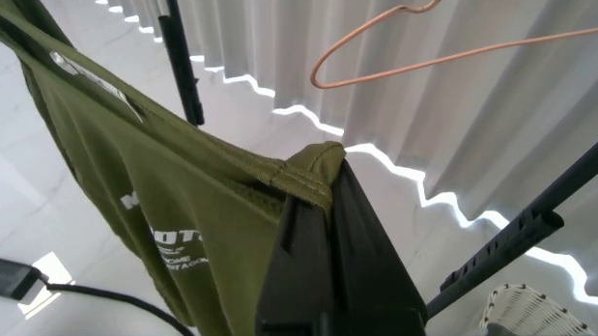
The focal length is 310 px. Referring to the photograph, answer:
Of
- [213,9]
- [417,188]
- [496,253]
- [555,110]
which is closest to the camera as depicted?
[496,253]

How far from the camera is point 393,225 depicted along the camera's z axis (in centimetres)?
122.8

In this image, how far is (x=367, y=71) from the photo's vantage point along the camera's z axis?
3.870 feet

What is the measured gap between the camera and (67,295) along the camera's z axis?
97.7 cm

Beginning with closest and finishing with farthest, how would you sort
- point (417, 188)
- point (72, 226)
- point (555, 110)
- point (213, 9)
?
point (555, 110)
point (72, 226)
point (417, 188)
point (213, 9)

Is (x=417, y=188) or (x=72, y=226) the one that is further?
(x=417, y=188)

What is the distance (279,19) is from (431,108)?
0.705 metres

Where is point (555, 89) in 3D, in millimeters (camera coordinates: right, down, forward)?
(695, -213, 849)

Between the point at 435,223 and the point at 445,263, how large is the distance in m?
0.167

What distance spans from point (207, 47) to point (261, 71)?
0.386 meters

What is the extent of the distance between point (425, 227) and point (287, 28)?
991 millimetres

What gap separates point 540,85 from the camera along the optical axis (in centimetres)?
86.8

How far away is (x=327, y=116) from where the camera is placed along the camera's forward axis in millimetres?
1513

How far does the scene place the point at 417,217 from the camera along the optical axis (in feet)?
4.138

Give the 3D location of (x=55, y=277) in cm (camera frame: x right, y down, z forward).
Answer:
(-80.8, 36.4, 101.3)

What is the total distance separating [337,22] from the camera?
1.170 m

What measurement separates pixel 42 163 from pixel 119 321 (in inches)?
32.56

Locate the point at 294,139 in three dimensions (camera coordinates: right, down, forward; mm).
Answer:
(-23, -136, 1502)

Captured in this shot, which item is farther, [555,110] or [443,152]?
[443,152]

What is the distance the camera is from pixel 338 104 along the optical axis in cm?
142.4

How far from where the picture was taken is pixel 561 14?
0.762 meters

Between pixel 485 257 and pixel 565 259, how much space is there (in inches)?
38.32
